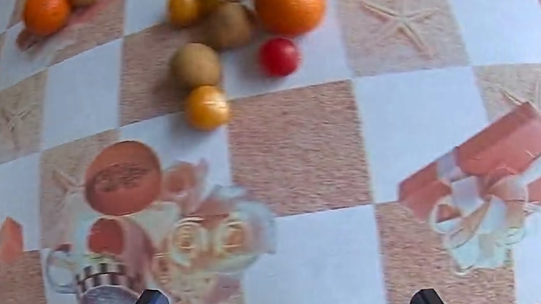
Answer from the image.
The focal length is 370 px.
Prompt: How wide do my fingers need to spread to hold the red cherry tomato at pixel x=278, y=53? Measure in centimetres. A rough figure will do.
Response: 2 cm

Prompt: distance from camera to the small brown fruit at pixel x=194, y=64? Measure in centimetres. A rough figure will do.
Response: 17 cm

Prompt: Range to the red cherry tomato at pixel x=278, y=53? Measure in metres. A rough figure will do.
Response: 0.17 m

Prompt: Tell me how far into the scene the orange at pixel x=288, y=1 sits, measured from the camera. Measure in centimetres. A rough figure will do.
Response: 16 cm

